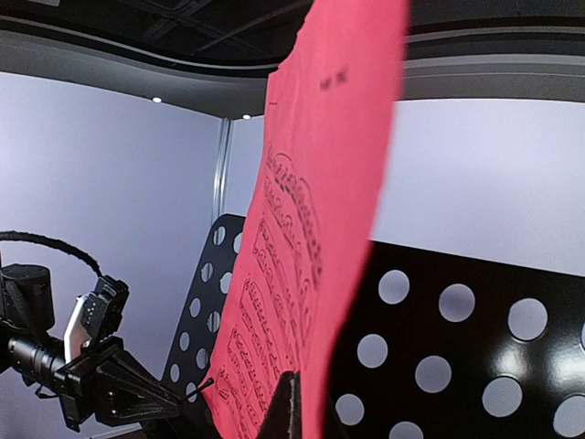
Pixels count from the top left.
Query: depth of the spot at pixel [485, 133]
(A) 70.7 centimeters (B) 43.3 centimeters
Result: B
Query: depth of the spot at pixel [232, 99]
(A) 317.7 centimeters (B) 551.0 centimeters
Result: A
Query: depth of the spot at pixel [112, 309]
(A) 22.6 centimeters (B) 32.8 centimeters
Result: A
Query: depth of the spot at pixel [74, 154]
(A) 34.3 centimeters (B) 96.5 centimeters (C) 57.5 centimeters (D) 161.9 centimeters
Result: C
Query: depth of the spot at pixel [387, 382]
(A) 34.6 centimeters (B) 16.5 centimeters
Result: B
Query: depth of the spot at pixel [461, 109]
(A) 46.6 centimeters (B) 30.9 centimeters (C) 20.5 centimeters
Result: A
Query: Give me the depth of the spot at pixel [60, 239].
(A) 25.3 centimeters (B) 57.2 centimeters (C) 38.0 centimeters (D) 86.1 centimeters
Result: B
